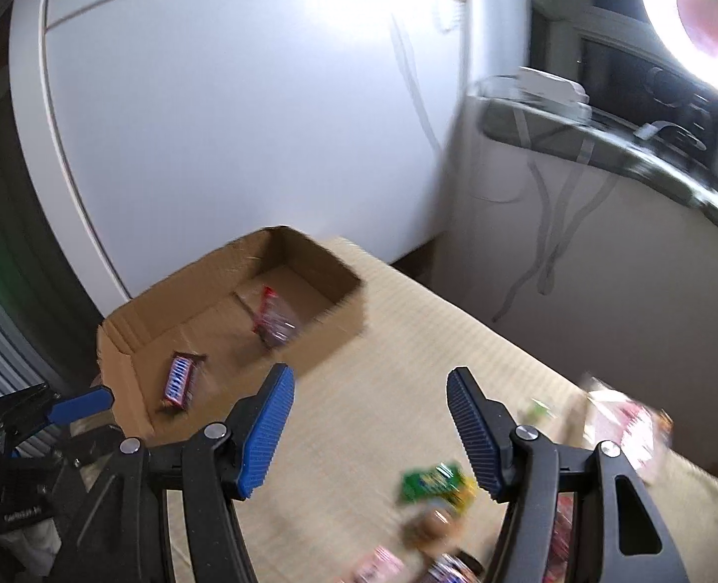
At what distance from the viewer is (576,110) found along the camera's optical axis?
37.7cm

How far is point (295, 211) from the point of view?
15.66 inches

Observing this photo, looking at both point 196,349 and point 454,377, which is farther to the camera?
point 196,349

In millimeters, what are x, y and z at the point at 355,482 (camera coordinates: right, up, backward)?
(-4, -146, -204)

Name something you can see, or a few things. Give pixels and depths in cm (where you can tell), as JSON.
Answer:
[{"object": "pink-wrapped bread pack", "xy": [624, 427]}, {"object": "red-edged clear snack packet", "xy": [273, 320]}, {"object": "shallow cardboard box", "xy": [115, 338], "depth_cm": 26.2}, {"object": "round snack", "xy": [433, 524], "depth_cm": 16.3}, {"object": "green packet", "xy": [435, 480], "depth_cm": 19.3}, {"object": "pink packet", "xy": [365, 577]}]

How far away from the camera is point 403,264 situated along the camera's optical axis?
755 millimetres

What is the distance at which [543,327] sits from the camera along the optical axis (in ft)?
1.877

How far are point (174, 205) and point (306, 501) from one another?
0.310m

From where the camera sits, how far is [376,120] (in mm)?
399

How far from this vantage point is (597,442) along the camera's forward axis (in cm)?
16.9

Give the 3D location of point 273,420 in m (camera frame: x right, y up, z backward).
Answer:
(-0.027, -0.040, -0.087)

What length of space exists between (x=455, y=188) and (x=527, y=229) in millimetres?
176

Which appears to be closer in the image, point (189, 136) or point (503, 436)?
point (503, 436)

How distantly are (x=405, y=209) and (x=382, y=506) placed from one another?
1.596 ft

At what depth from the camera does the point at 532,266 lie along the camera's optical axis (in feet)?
1.779

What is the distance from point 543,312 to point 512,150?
0.333 metres

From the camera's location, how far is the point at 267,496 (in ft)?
0.630

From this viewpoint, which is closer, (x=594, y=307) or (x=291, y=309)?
(x=291, y=309)
